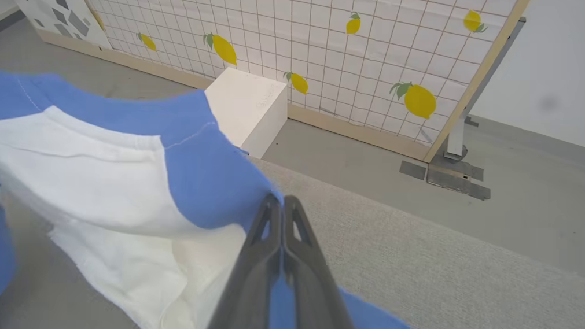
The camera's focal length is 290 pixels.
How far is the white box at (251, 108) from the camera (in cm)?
87.7
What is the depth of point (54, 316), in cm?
29.4
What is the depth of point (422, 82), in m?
0.646
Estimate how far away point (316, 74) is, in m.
0.769
